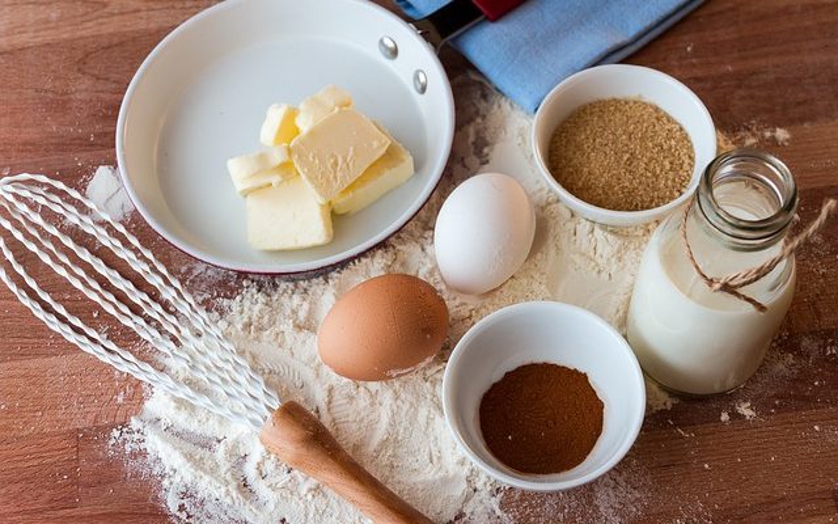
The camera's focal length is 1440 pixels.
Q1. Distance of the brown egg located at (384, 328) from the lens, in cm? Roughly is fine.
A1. 62 centimeters.

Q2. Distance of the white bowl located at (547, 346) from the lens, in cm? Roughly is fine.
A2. 64 centimeters.

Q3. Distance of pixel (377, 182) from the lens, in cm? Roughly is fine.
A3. 69 centimeters.

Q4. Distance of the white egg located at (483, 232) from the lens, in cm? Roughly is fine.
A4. 64 centimeters.

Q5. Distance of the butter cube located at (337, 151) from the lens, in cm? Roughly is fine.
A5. 68 centimeters.

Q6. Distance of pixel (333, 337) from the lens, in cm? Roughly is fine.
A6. 63 centimeters.

